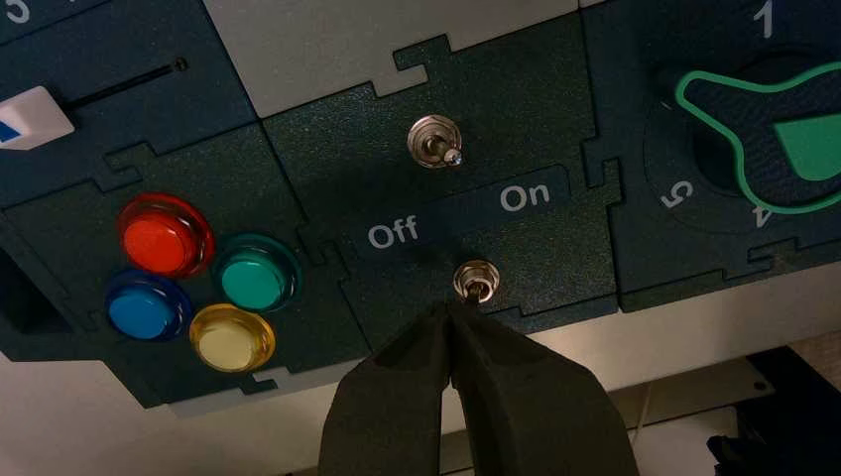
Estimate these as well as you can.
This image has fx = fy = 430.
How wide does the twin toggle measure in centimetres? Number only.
1.7
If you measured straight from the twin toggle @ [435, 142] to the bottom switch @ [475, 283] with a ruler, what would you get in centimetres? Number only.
5.3
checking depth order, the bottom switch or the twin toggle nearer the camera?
twin toggle
